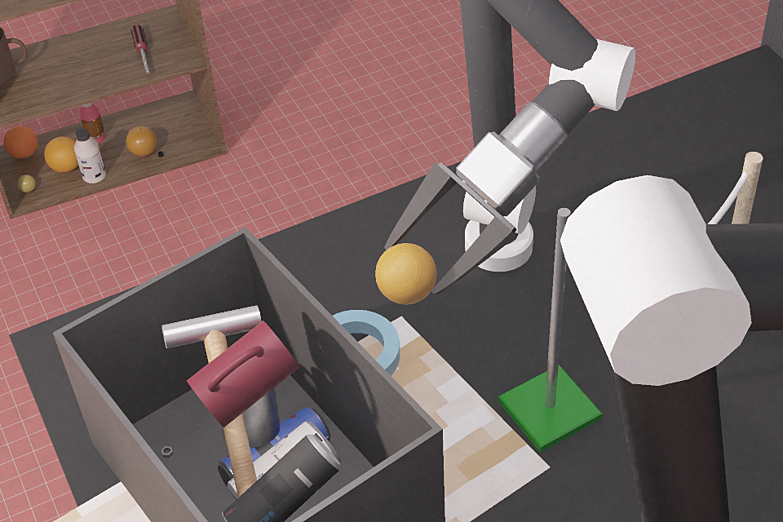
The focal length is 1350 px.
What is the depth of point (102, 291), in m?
2.87
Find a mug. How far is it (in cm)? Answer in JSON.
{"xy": [243, 373], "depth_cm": 148.4}
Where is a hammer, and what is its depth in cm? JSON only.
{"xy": [214, 347], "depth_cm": 152.3}
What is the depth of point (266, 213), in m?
3.00
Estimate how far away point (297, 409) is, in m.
1.71
